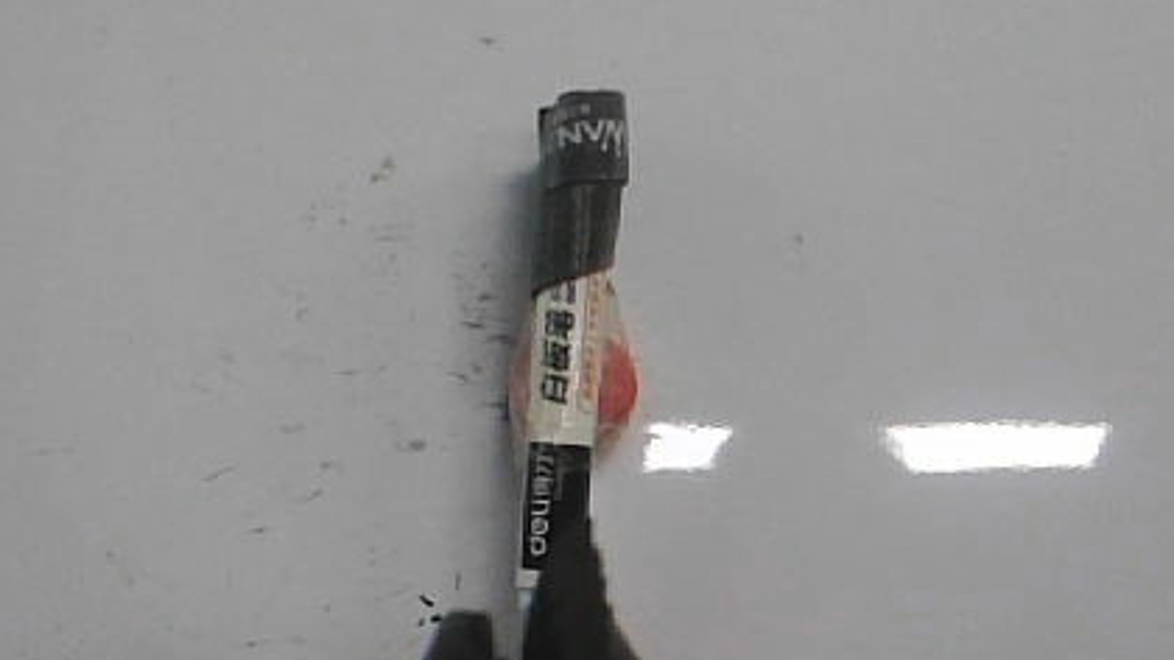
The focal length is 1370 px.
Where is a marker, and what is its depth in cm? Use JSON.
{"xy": [582, 141], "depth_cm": 28.0}
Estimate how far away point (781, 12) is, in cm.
33.7
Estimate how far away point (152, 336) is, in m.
0.33
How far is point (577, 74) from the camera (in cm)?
33.6
